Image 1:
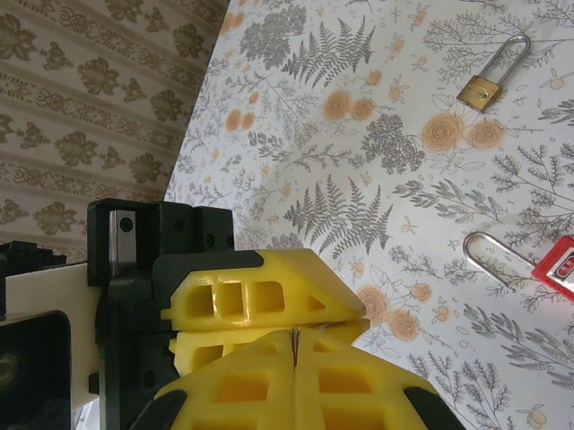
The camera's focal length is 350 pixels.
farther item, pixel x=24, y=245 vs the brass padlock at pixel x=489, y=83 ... the brass padlock at pixel x=489, y=83
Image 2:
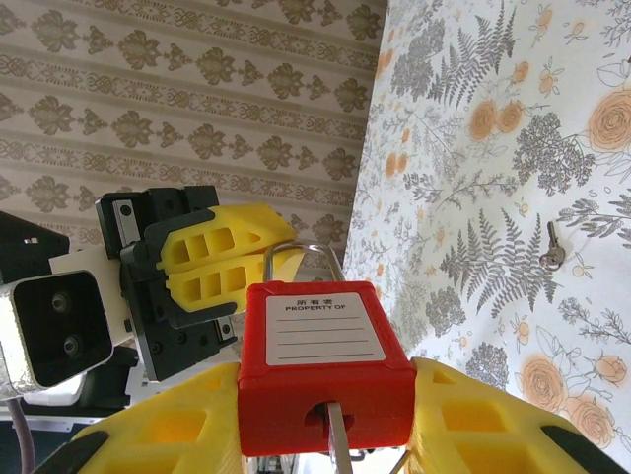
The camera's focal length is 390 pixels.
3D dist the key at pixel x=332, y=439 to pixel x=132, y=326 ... 156 millimetres
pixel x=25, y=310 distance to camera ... 138 millimetres
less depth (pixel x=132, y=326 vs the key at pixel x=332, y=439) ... the key at pixel x=332, y=439
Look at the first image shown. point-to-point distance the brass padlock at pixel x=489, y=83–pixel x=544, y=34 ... 58 millimetres
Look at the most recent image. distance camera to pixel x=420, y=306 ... 470 millimetres
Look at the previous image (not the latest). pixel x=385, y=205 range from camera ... 383 millimetres
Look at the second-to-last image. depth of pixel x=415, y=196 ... 362 millimetres
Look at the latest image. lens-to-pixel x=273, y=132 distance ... 773 millimetres
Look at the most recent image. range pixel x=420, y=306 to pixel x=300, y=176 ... 425 millimetres
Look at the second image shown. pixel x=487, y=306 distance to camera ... 355 millimetres
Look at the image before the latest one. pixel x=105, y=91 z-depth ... 656 millimetres
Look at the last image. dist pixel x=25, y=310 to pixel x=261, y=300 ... 97 millimetres
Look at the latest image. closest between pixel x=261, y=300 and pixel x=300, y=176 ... pixel x=261, y=300
